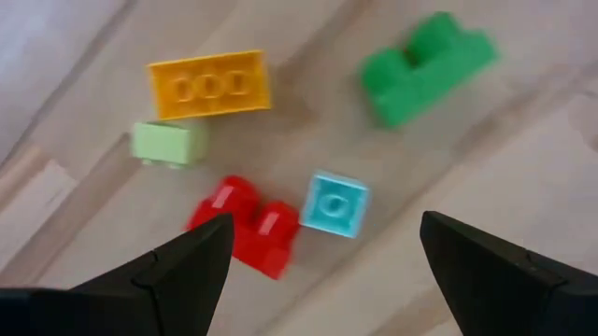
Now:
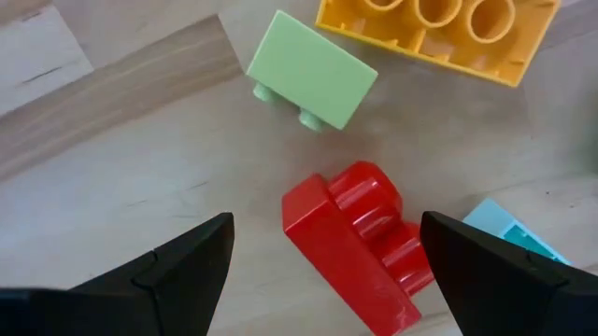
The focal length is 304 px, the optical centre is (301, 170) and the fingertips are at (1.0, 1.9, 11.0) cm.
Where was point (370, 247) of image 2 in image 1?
[247, 226]
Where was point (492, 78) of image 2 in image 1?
[254, 108]
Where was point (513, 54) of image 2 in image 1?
[259, 93]
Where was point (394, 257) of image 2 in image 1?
[265, 227]
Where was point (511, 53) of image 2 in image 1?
[259, 92]
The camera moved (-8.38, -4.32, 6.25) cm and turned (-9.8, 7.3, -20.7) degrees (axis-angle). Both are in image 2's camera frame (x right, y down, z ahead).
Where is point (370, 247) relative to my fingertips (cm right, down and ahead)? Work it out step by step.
Match in image 1: (247, 226)
Lens distortion: small
With the camera's turn undone = (247, 226) rotated by (9.8, -7.3, 20.7) degrees = (200, 145)
Shift in x = 200 - 370 = -170 px
Pixels from centre = 200 - 301 = -101 px
Depth = (focal length * move right - pixels from centre * move ahead) / shift = (304 * (-8.38) - (-101) * 6.25) / (-170) = (-2547.52 - (-631.25)) / (-170) = -1916.27 / (-170) = 11.3 cm
Right of the camera = (x - centre x) * depth / focal length = (370 - 301) * 11.3 / 304 = 2.6 cm
Down from the camera = (y - centre y) * depth / focal length = (247 - 170) * 11.3 / 304 = 2.9 cm
Offset = (right, down, depth) - fingertips = (2.6, 2.9, 11.3) - (1.0, 1.9, 11.0) = (1.6, 1.0, 0.3) cm
Would closing now pinch that exact spot? maybe
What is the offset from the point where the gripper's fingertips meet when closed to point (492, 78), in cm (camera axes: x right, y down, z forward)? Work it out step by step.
Match in image 1: (254, 108)
Lens distortion: small
With the camera's turn undone = (254, 108) rotated by (9.8, -7.3, 20.7) degrees = (247, 29)
Shift in x = 247 - 492 = -245 px
Pixels from centre = 247 - 301 = -54 px
Depth = (focal length * move right - pixels from centre * move ahead) / shift = (304 * (-8.38) - (-54) * 6.25) / (-245) = (-2547.52 - (-337.5)) / (-245) = -2210.02 / (-245) = 9.0 cm
Right of the camera = (x - centre x) * depth / focal length = (492 - 301) * 9.0 / 304 = 5.7 cm
Down from the camera = (y - centre y) * depth / focal length = (78 - 170) * 9.0 / 304 = -2.7 cm
Offset = (right, down, depth) - fingertips = (5.7, -2.7, 9.0) - (1.0, 1.9, 11.0) = (4.7, -4.6, -2.0) cm
Would closing now pinch that exact spot? no
